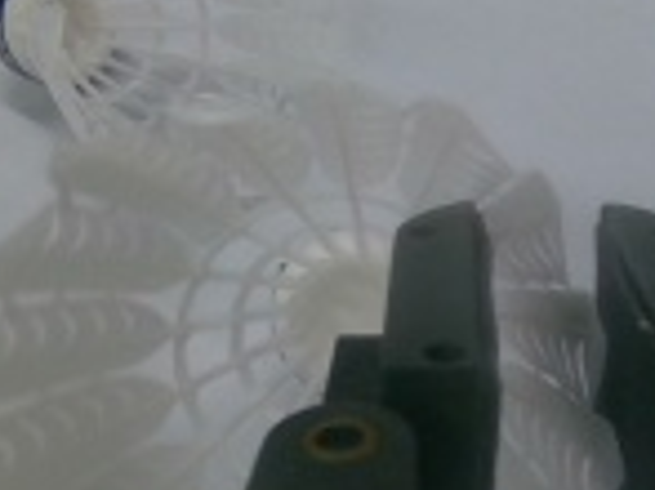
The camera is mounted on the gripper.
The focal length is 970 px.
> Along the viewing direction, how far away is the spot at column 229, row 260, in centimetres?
17.2 cm
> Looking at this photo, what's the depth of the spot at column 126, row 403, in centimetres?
16.7 cm
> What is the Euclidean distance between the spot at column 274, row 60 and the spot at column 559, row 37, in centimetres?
6.1 cm
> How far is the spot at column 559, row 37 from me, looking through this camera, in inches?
8.0 in
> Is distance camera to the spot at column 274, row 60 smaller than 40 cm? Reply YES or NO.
YES
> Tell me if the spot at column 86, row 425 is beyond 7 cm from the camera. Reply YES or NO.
YES
